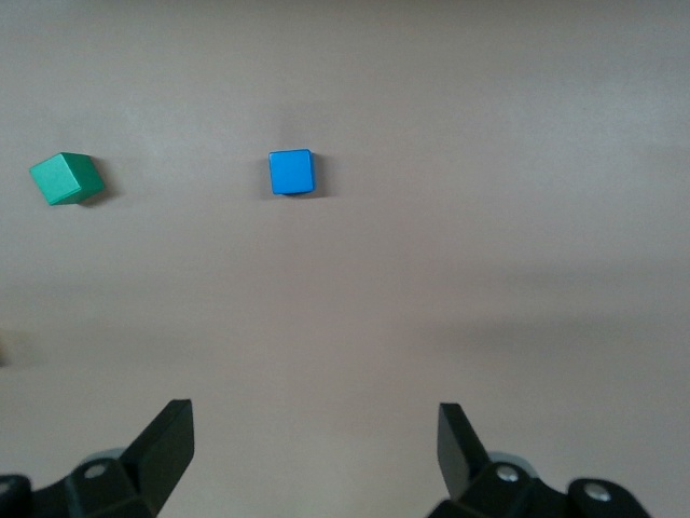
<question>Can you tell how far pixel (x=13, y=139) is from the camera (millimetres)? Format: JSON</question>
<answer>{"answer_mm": 546}</answer>
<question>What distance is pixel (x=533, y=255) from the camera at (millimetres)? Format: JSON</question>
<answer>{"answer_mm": 555}</answer>
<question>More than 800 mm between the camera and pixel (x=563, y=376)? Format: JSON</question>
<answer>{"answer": false}</answer>
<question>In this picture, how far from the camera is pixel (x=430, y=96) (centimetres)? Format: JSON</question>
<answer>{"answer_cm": 52.4}</answer>
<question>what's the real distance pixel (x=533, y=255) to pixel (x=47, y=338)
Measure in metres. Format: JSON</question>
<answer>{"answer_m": 0.691}</answer>
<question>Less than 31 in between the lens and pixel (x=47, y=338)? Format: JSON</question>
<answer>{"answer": true}</answer>
